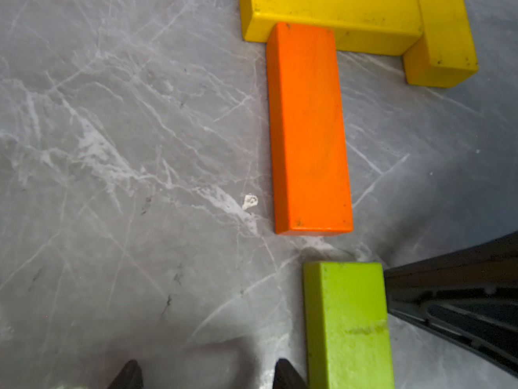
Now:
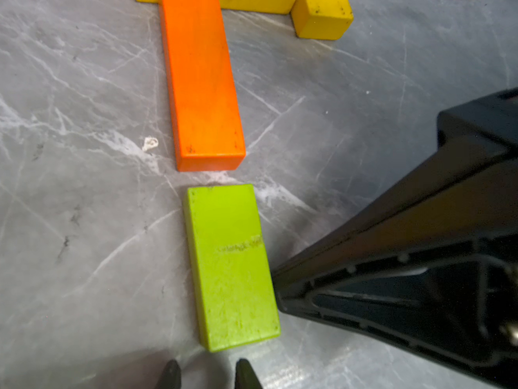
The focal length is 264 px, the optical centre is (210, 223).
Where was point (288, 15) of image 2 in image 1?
[400, 58]
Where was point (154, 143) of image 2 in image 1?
[254, 202]
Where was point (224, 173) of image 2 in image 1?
[320, 238]
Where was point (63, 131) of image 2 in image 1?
[169, 185]
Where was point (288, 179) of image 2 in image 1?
[384, 248]
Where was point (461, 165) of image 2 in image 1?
moved
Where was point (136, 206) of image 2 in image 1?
[234, 268]
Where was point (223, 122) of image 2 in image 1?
[332, 192]
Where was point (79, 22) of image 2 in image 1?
[188, 65]
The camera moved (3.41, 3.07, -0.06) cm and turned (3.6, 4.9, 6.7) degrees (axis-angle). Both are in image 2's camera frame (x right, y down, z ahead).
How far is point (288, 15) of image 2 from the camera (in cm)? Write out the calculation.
Match in image 1: (400, 58)
Lens distortion: small, but non-square pixels can throw off triangulation
Depth ≈ 16.0 cm
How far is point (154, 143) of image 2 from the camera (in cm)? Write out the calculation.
Match in image 1: (254, 202)
Lens distortion: small
Without the rotation = (254, 202) rotated by (-3.6, -4.9, -6.7) degrees = (229, 215)
Disparity in x = 229 - 154 = 75 px
Pixels from centre = 229 - 210 = 19 px
Depth = (focal length × move right - pixels from centre × move ahead) / disparity = (264 × 3.41 - 19 × (-0.06)) / 75 = (900.24 - (-1.14)) / 75 = 901.38 / 75 = 12.0 cm
